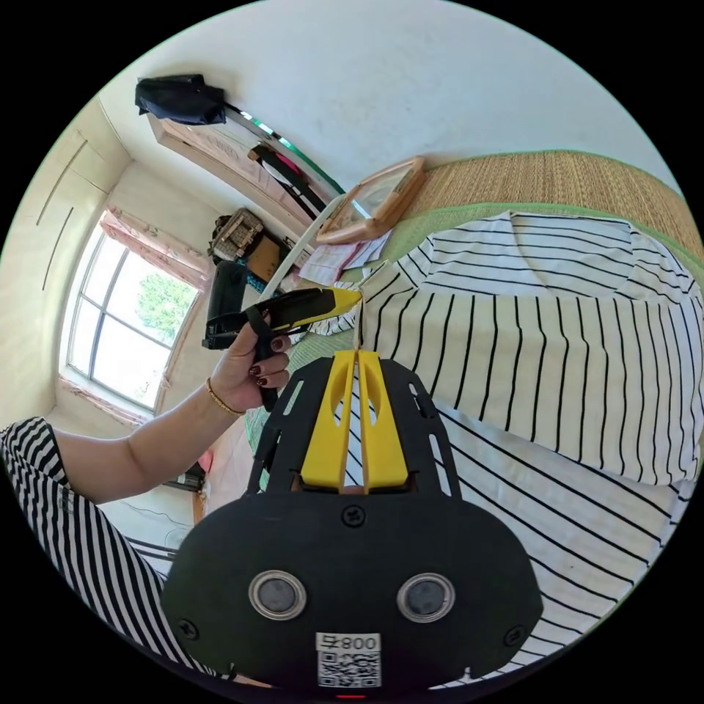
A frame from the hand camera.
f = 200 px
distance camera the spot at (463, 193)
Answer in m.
0.348
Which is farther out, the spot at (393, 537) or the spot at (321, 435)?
spot at (321, 435)
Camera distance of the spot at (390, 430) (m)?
0.073
